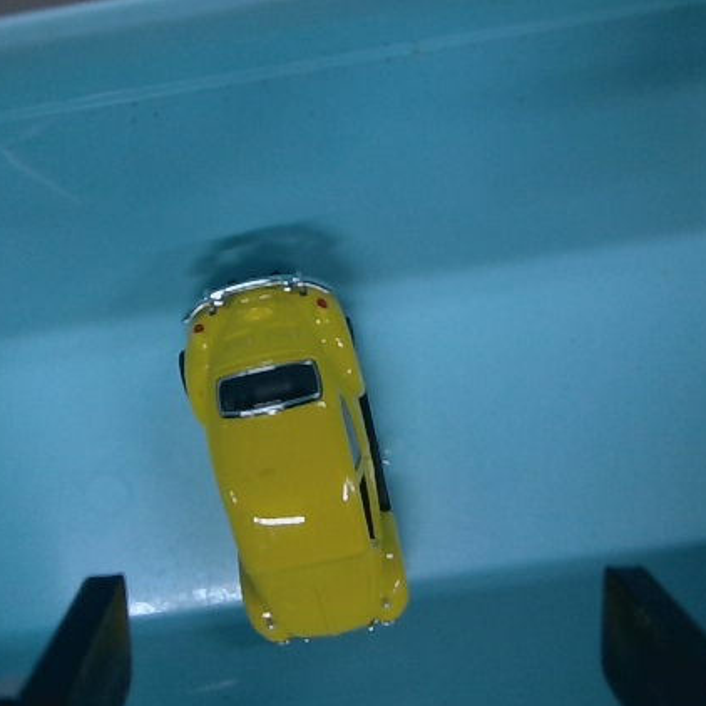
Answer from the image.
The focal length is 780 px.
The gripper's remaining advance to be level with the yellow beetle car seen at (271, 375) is 0.038m.
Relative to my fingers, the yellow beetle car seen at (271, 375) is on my left.
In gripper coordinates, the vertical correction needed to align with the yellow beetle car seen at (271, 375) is 0.037m up.
